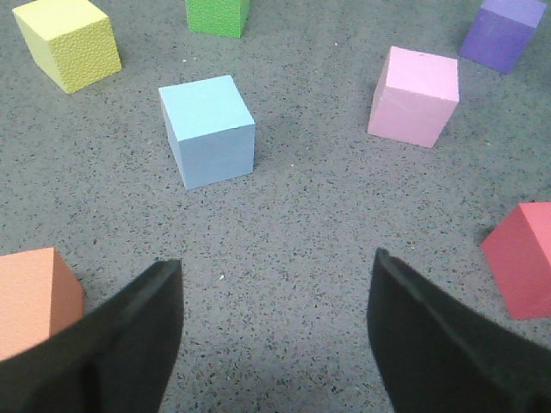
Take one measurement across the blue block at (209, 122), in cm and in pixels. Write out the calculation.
Physical size ≈ 8.2 cm
Edges: (202, 81), (220, 180)
Size in pixels = sqrt((220 - 202)^2 + (180 - 81)^2) = 101 px
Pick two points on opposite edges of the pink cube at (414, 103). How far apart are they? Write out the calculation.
Physical size ≈ 8.1 cm
Edges: (406, 141), (426, 53)
Size in pixels = sqrt((426 - 406)^2 + (141 - 53)^2) = 90 px
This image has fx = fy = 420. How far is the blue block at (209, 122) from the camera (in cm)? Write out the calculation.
Depth = focal length * physical size / size in pixels = 420 * 8.2 / 101 = 34.1 cm
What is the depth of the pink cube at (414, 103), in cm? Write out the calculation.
Depth = focal length * physical size / size in pixels = 420 * 8.1 / 90 = 37.8 cm
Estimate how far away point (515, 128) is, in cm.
42.9
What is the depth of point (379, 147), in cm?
39.8
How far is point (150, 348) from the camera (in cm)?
9.2
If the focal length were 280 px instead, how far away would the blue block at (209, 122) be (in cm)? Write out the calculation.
Depth = focal length * physical size / size in pixels = 280 * 8.2 / 101 = 22.7 cm
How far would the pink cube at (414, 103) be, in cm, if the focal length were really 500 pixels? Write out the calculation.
Depth = focal length * physical size / size in pixels = 500 * 8.1 / 90 = 45.0 cm
